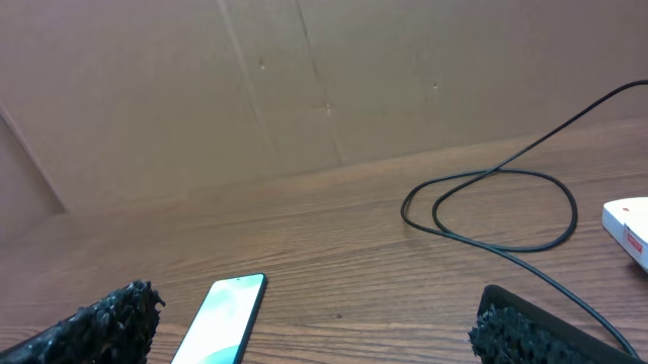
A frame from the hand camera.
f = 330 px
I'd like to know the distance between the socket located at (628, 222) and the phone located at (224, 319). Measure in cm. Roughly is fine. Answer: 40 centimetres
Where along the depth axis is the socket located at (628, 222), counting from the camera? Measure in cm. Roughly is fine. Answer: 29 centimetres
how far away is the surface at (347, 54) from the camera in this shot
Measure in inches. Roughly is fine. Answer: 22 inches
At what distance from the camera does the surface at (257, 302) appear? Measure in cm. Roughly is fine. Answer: 37 centimetres
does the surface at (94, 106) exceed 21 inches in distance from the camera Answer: yes
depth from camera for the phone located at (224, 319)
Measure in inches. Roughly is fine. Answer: 14 inches
